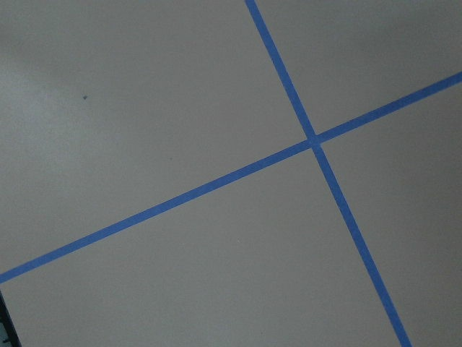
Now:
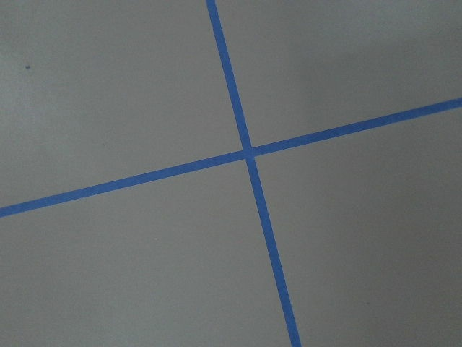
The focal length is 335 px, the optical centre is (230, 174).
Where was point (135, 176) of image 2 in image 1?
[206, 184]
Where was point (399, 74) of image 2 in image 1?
[455, 32]
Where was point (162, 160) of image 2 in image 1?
[230, 163]
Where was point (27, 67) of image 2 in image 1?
[85, 98]
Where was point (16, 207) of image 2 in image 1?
[99, 232]
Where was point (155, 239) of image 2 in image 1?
[237, 241]
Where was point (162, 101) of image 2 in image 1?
[218, 106]
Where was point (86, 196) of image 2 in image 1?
[163, 211]
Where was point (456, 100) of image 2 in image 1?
out of view
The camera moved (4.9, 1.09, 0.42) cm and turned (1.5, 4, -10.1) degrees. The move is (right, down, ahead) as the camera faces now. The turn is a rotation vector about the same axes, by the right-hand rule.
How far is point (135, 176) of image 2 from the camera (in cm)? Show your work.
Match in image 1: (206, 184)
Lens distortion: small
Without the rotation = (206, 184) rotated by (-1.5, -4, 10.1) degrees = (180, 186)
Parallax in x = 180 − 135 = 45 px
Pixels from centre = 180 − 230 = -50 px
Depth = (focal length × move right − pixels from centre × move ahead) ÷ parallax = (335 × 4.9 − (-50) × 0.42) ÷ 45 = (1641.5 − (-21)) ÷ 45 = 1662.5 ÷ 45 = 36.9 cm
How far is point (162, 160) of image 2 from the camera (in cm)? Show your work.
Match in image 1: (230, 163)
Lens distortion: small
Without the rotation = (230, 163) rotated by (-1.5, -4, 10.1) degrees = (208, 170)
Parallax in x = 208 − 162 = 46 px
Pixels from centre = 208 − 230 = -22 px
Depth = (focal length × move right − pixels from centre × move ahead) ÷ parallax = (335 × 4.9 − (-22) × 0.42) ÷ 46 = (1641.5 − (-9.24)) ÷ 46 = 1650.74 ÷ 46 = 35.9 cm
